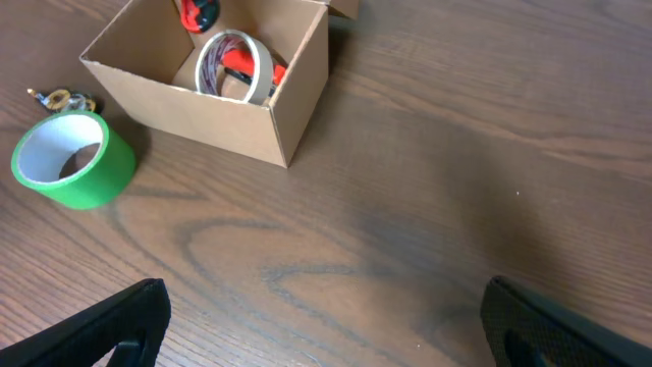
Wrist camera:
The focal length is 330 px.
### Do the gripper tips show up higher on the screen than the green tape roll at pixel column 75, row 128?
no

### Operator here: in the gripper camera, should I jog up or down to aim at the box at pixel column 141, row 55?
up

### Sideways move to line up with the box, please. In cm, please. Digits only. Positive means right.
-19.9

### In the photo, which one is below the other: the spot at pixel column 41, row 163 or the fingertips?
the fingertips

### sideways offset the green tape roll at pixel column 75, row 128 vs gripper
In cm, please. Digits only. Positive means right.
-26.0

